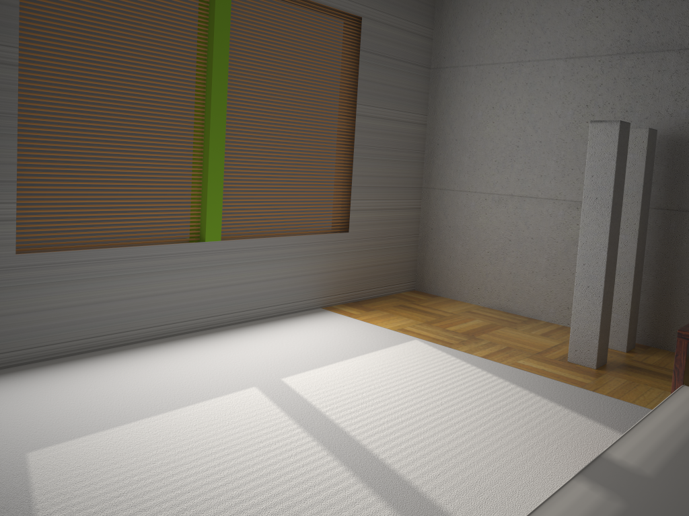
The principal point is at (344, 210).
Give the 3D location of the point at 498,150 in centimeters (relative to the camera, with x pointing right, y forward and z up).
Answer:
(145, 558, 56)

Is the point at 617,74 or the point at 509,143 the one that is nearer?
the point at 617,74

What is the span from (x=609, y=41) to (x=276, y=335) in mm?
3563

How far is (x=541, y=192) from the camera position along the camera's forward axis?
530 cm

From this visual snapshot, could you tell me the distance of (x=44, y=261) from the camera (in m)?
3.53

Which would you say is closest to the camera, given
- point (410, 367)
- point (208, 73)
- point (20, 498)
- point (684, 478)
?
point (684, 478)

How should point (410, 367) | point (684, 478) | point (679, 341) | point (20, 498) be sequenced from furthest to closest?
point (410, 367)
point (679, 341)
point (20, 498)
point (684, 478)

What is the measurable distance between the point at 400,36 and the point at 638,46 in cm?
208

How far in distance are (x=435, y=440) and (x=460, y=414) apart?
0.36m

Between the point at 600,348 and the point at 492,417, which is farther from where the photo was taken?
the point at 600,348

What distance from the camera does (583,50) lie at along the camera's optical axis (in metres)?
5.02

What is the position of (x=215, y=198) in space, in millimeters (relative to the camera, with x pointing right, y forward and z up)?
(-944, 4359, 88)

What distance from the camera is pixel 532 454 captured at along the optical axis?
2.78 metres

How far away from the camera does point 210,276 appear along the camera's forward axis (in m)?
4.39

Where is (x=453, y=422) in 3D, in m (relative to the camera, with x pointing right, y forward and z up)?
(0.56, 3.08, -1.10)

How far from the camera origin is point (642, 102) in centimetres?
470

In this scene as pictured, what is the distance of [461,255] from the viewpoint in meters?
5.87

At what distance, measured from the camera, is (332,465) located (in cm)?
257

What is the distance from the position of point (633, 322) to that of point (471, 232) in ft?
5.63

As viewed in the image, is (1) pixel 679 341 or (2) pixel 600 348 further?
(2) pixel 600 348

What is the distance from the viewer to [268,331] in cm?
448

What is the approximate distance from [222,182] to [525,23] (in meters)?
3.09

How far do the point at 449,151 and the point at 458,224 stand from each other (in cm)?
74
